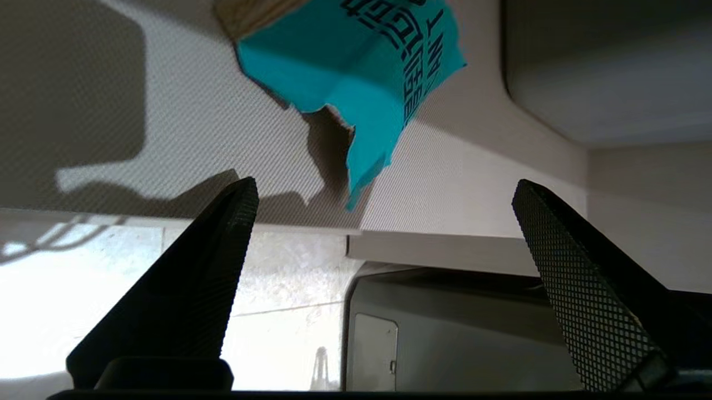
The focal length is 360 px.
depth separation the point at x=566, y=367 to the point at x=466, y=384: 3.4 inches.
estimated depth of the point at x=124, y=233: 19.6 inches.
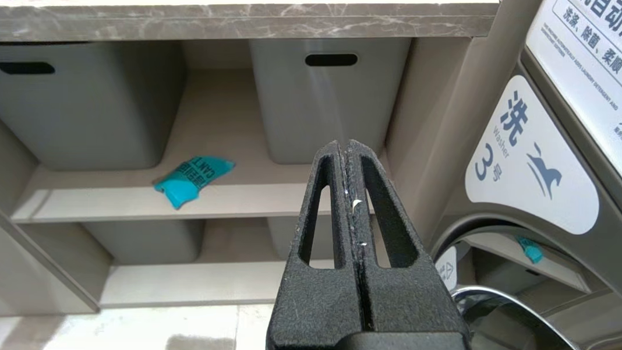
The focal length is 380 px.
depth separation the point at x=460, y=95 to the point at x=203, y=94: 18.1 inches.
estimated depth of the point at x=389, y=126: 29.1 inches.
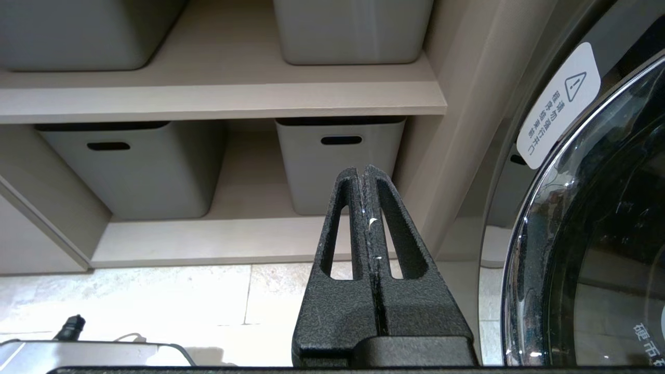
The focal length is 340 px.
depth separation the point at x=86, y=159 to the point at x=129, y=209: 5.1 inches.
estimated depth of the point at x=364, y=40: 20.6 inches.
